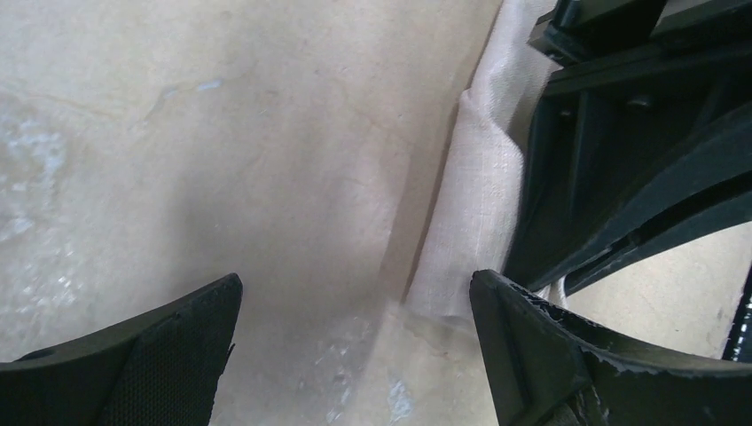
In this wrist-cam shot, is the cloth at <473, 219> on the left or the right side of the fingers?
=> right
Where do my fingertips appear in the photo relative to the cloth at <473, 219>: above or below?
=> below
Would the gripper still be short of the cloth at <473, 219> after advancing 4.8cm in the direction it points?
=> no
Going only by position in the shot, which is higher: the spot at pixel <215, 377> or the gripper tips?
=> the gripper tips
